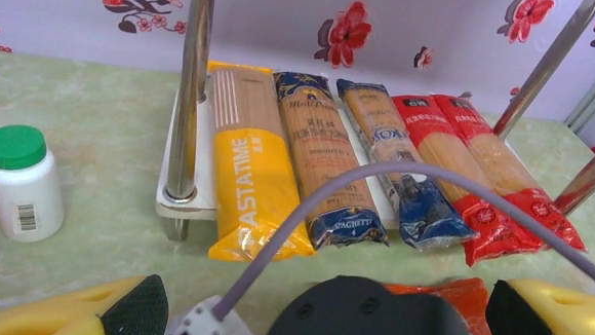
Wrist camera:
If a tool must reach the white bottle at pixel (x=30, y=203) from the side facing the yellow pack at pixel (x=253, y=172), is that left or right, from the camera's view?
right

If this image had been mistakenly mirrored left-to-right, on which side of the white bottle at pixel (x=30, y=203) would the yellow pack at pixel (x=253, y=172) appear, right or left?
left

